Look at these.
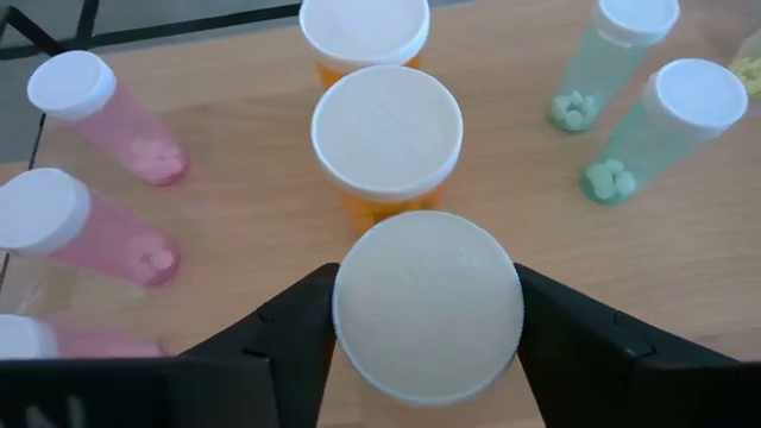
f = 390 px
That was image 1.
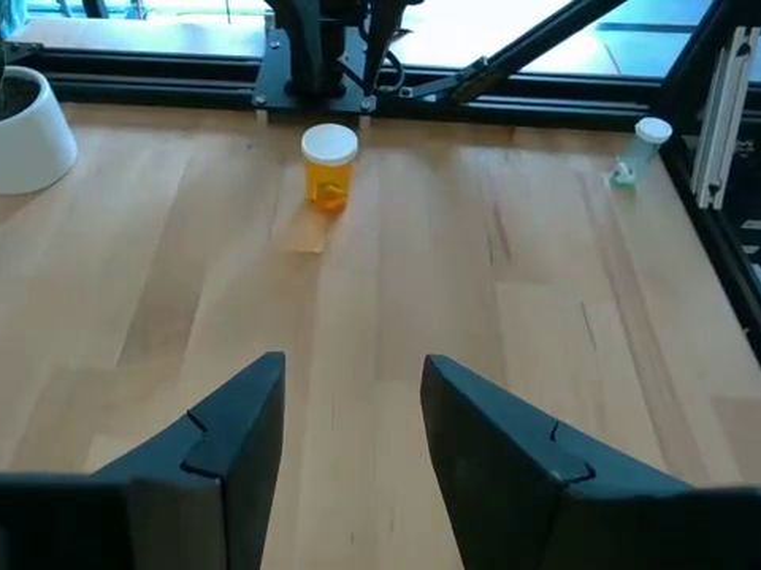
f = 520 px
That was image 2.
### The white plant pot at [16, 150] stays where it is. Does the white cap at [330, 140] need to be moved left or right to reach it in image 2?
left

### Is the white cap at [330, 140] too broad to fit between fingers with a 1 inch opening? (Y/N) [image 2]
Y.

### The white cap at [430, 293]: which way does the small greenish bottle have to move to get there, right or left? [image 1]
left

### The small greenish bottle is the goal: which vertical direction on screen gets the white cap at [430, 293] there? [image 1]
up

